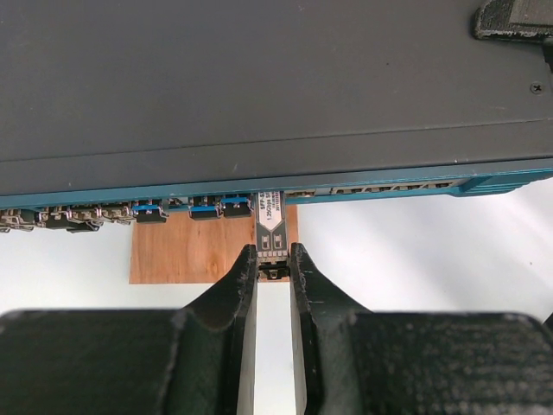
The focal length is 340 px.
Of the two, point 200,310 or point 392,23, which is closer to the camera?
point 200,310

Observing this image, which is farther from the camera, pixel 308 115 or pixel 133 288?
pixel 133 288

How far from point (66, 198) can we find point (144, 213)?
3.3 cm

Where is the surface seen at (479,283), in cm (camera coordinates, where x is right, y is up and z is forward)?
(25.3, -9.2, 42.2)

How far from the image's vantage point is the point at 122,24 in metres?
0.158

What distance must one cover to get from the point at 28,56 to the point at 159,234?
1.008 feet

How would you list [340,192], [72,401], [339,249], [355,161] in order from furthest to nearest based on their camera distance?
1. [339,249]
2. [340,192]
3. [355,161]
4. [72,401]

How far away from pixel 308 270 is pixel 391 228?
35.9cm

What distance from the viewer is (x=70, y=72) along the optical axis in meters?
0.156

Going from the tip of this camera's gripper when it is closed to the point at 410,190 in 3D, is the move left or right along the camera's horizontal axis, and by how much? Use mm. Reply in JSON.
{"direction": "right", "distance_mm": 69}

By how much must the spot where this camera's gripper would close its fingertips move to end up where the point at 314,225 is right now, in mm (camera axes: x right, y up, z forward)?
(49, -2, 297)

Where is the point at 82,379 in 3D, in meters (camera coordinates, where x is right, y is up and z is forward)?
(-0.018, -0.015, 0.030)

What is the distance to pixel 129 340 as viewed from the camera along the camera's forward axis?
0.032m

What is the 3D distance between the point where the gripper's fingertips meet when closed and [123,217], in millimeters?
73

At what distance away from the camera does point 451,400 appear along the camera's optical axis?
0.029 metres

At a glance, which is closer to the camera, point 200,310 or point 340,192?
point 200,310

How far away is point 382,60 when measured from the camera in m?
0.145

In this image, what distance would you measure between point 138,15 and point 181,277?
0.330 metres

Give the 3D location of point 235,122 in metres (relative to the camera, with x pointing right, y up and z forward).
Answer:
(-0.019, 0.038, 0.145)

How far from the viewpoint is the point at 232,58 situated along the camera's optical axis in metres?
0.151

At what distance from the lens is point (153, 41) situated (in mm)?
155

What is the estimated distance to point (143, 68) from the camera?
153mm

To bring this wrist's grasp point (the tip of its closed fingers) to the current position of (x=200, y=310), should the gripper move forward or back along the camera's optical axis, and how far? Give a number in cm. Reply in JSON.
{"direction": "back", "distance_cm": 7.3}

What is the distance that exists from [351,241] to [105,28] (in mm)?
355

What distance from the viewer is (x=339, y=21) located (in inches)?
5.93

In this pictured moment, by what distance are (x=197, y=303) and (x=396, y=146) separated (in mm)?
100

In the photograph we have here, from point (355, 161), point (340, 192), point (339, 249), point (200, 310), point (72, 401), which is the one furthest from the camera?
point (339, 249)
